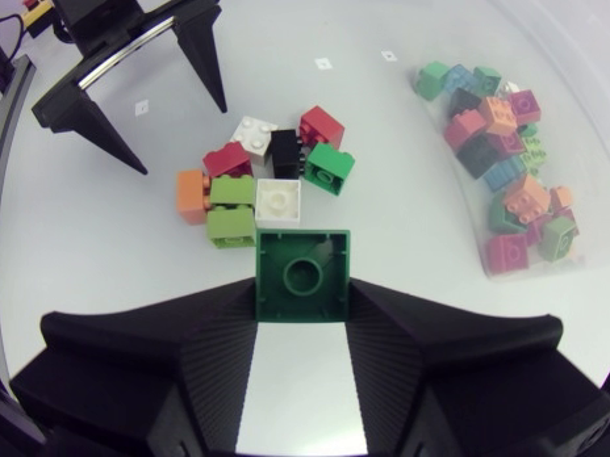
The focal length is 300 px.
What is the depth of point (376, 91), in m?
0.289
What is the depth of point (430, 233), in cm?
23.4
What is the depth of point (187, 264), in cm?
21.2
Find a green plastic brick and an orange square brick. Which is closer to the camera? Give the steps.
Green plastic brick: pixel (301, 255), depth ≈ 10.5 cm
Orange square brick: pixel (526, 200), depth ≈ 16.5 cm
Comparison: 10.5 < 16.5
Closer to the camera: green plastic brick
